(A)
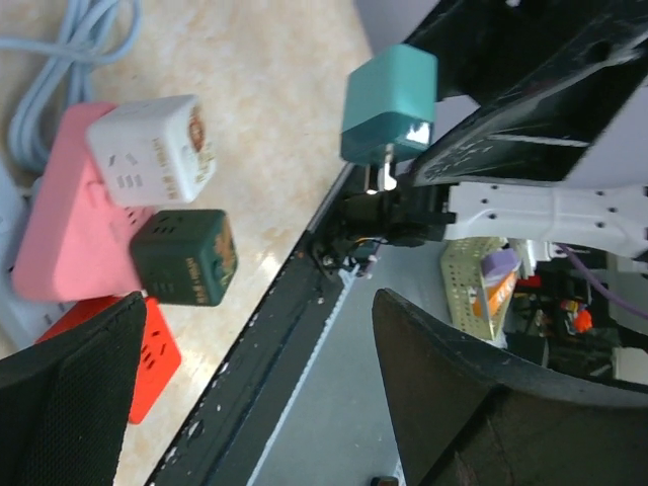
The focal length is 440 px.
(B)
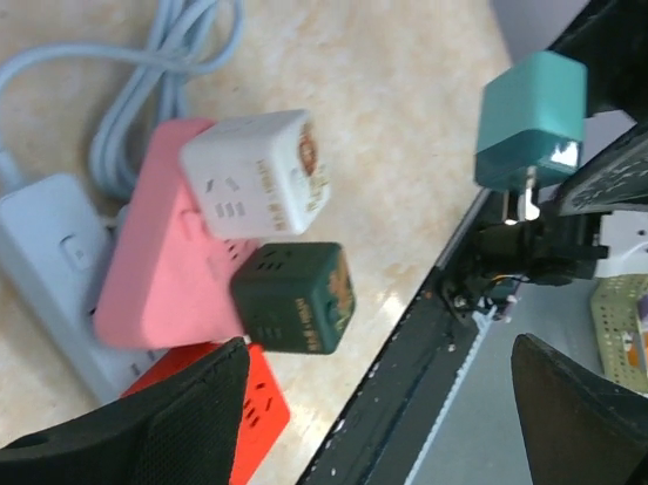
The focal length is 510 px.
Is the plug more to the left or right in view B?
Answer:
left
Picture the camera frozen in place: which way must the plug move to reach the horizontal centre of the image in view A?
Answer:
right
